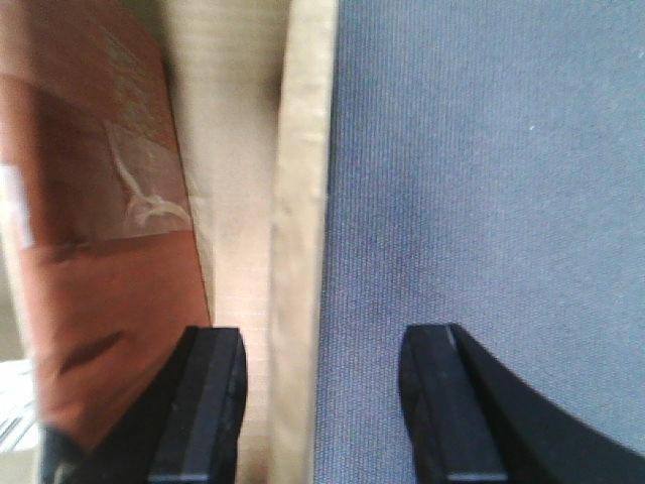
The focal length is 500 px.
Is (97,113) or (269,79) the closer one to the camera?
(97,113)

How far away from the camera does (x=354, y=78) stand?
0.242 metres

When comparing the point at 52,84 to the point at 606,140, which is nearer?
the point at 52,84

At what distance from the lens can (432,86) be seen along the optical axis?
0.246 m

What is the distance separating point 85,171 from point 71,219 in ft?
0.051

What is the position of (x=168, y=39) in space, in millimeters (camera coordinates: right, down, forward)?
(-73, -90, 240)

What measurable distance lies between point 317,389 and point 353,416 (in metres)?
0.023

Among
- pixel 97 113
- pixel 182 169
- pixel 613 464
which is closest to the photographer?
pixel 613 464

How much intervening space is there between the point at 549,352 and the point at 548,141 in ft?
0.348

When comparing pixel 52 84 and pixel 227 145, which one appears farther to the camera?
pixel 227 145

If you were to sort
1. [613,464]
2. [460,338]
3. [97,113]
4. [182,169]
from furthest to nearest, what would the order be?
[182,169], [97,113], [460,338], [613,464]

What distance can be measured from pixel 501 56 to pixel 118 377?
0.219 metres

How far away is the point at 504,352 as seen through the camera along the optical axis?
255mm

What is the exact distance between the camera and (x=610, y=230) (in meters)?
0.252

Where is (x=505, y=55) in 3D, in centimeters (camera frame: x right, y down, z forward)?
(8.9, -8.4, 24.6)

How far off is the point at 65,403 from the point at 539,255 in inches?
8.68

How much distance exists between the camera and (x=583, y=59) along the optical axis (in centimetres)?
24.6

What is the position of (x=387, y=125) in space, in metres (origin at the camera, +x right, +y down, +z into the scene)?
(0.032, -0.050, 0.246)

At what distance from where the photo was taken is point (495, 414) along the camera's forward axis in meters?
0.082

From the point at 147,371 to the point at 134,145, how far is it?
7.1 centimetres

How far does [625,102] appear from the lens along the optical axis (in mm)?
247

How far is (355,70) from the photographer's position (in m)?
0.242

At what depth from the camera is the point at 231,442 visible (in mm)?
92
